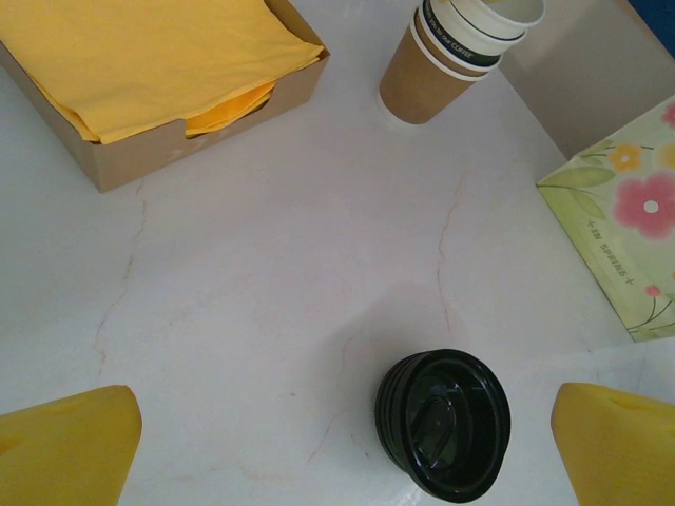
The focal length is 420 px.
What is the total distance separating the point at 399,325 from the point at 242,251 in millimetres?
142

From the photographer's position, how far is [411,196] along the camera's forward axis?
1.324 ft

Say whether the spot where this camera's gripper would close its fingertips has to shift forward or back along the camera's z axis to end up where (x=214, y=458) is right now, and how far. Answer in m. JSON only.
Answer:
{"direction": "forward", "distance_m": 0.165}

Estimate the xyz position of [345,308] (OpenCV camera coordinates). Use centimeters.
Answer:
(0.6, 4.5, 33.2)

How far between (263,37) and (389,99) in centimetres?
13.4

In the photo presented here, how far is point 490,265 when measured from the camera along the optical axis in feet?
1.351

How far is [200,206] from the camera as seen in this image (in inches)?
12.46

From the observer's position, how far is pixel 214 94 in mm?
300

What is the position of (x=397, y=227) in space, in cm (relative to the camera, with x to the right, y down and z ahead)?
(5.4, -2.3, 38.3)

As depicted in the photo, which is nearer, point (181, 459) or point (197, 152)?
point (181, 459)

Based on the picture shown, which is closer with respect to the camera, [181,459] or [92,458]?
[92,458]

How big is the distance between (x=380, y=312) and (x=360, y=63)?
27.3cm

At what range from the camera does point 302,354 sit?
12.01 inches

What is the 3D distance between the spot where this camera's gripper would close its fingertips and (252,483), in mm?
210

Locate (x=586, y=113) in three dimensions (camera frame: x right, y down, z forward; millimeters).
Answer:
(333, -186, 550)

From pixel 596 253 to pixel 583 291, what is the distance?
0.044 metres

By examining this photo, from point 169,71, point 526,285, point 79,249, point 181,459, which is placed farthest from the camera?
point 526,285

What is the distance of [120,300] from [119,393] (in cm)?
20.6

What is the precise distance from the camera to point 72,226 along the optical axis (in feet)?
0.904

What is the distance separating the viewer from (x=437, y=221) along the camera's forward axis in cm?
40.5

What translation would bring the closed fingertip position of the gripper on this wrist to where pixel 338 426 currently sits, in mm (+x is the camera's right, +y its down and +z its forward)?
(-2, 90, 202)

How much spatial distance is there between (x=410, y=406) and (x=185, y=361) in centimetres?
15.2

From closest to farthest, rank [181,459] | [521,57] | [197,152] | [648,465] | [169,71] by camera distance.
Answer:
[648,465] → [181,459] → [169,71] → [197,152] → [521,57]

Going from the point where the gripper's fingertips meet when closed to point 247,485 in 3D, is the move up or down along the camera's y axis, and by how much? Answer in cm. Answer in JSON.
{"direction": "down", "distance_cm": 11.3}

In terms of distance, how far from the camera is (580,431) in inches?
3.30

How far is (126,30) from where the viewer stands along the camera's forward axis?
0.297m

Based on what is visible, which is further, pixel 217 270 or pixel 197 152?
pixel 197 152
